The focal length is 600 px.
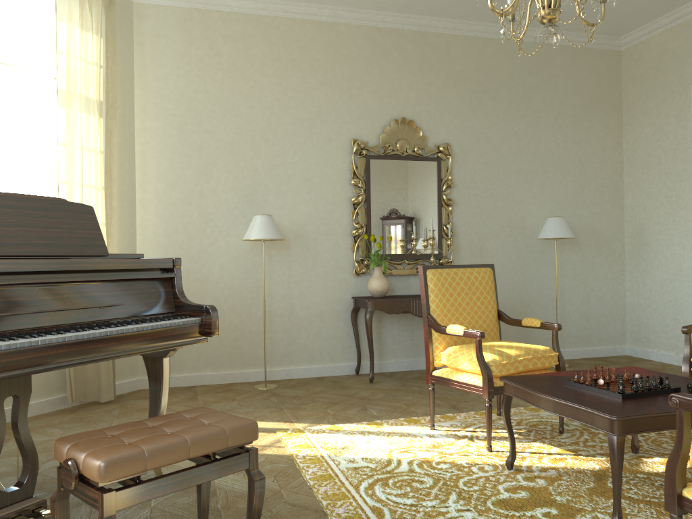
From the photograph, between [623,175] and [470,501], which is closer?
[470,501]

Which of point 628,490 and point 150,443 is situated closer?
point 150,443

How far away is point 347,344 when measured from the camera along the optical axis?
19.5 ft

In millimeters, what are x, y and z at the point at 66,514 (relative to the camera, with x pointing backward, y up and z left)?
(-1977, -842, 922)

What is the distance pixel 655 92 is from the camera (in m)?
6.42

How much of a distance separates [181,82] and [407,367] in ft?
11.6

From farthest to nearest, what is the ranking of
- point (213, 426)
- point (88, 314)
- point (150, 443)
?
point (88, 314) → point (213, 426) → point (150, 443)

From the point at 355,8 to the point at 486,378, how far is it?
4033 millimetres

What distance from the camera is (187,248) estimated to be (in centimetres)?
552

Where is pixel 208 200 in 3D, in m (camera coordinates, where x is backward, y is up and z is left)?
(-5.58, 0.55, 1.28)

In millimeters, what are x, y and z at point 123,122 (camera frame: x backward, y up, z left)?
(-5289, 1208, 1965)

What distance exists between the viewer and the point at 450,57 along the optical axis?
6.28 meters

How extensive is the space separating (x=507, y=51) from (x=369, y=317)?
3.34 meters

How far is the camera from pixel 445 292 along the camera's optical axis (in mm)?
3994

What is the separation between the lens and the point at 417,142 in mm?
6146

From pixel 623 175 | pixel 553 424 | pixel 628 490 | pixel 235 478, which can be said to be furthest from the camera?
pixel 623 175

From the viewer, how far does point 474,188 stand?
250 inches

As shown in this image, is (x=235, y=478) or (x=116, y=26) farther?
(x=116, y=26)

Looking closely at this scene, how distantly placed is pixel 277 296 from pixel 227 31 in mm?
2543

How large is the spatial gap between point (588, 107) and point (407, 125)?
222cm

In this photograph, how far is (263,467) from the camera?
3291mm

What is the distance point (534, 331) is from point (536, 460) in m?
3.40

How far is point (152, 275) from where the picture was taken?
2984 mm
